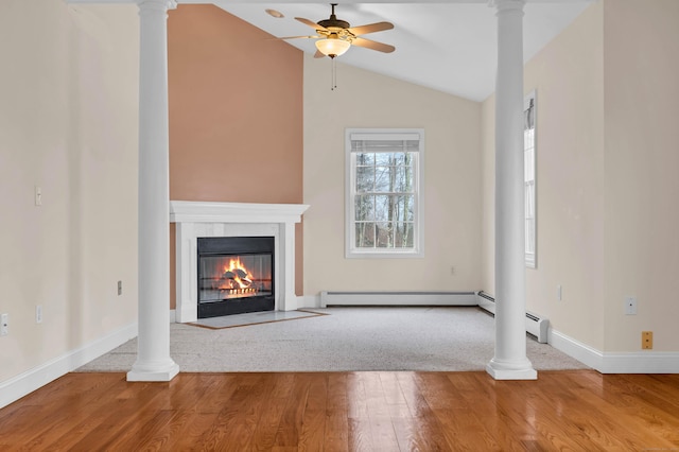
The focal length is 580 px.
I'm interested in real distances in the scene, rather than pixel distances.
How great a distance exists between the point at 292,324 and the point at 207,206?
1651 mm

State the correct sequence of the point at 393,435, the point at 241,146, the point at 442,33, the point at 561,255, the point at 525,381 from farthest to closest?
the point at 241,146
the point at 442,33
the point at 561,255
the point at 525,381
the point at 393,435

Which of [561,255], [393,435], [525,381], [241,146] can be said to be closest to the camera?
[393,435]

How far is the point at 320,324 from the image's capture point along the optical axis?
6.33 metres

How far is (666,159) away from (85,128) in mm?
4301

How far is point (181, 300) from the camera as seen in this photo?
6500 mm

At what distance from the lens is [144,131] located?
3984 mm

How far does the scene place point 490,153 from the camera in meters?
7.35

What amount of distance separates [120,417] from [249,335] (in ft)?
8.18

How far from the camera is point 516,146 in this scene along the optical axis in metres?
4.00

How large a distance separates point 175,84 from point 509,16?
4.10 meters

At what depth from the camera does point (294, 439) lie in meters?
2.82

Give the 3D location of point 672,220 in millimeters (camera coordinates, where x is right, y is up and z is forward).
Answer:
(2342, 41, 4102)

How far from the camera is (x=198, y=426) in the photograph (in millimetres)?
3037

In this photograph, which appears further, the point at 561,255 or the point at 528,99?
the point at 528,99

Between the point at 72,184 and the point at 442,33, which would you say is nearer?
the point at 72,184

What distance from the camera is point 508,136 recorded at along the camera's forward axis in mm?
4000

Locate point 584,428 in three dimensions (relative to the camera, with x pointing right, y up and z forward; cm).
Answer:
(125, -104, 298)

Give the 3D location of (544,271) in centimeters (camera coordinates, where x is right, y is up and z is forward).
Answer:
(187, -41, 532)

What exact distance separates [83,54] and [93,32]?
12.3 inches

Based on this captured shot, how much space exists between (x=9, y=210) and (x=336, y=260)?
4690 mm

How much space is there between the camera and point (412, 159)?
7.85 m
